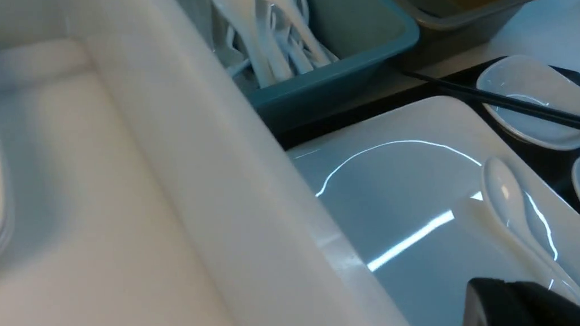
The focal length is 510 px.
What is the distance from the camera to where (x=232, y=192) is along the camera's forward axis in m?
0.307

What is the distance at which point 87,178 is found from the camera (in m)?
0.419

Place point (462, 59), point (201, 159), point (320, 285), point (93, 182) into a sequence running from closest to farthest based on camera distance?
point (320, 285)
point (201, 159)
point (93, 182)
point (462, 59)

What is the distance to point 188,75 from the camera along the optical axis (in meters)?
0.325

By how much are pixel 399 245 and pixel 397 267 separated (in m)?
0.021

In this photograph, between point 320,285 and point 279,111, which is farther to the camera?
point 279,111

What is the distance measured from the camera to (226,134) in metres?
0.298

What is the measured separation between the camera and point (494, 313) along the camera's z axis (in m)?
0.094

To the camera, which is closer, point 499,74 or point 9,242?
point 9,242

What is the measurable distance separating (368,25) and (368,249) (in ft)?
0.764

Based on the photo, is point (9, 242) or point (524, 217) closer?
point (9, 242)

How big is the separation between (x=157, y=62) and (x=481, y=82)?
1.143ft

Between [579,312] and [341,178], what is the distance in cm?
35.3

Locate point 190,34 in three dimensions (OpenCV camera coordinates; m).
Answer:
(-0.064, -0.083, 0.339)

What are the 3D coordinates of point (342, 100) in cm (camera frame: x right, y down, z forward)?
(5.2, -6.2, 50.8)

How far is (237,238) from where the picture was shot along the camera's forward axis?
1.042 ft

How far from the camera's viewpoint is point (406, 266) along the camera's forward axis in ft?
1.338

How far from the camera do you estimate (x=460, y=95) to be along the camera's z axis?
531 mm

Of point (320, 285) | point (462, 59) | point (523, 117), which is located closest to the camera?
point (320, 285)

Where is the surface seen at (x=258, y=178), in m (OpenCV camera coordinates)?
(-0.017, 0.009, 0.280)

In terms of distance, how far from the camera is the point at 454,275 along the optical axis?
16.14 inches

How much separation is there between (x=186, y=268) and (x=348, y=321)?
178 mm

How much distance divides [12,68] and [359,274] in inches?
15.68
